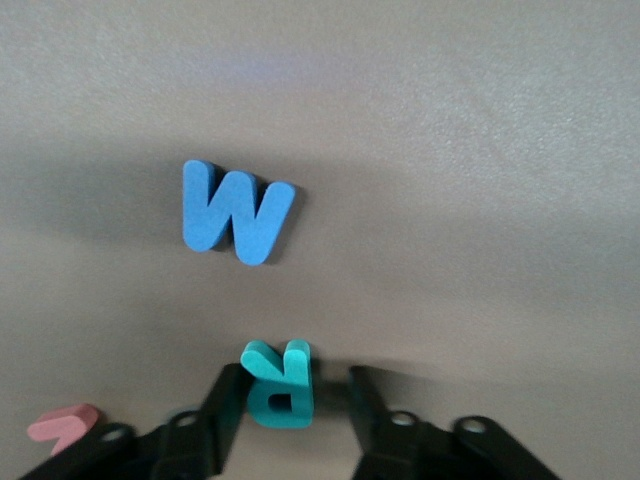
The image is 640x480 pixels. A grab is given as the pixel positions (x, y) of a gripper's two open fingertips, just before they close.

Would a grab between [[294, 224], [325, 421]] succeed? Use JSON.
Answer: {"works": false, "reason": "blocked"}

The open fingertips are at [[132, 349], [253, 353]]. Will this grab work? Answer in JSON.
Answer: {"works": false, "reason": "finger_hits_object"}

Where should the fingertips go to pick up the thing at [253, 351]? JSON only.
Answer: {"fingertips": [[218, 382], [340, 381]]}

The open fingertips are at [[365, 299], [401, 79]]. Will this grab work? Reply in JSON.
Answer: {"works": false, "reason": "misses"}

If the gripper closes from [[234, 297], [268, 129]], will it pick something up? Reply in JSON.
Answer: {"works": true}

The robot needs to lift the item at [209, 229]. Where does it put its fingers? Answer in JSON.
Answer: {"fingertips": [[135, 180], [333, 244]]}

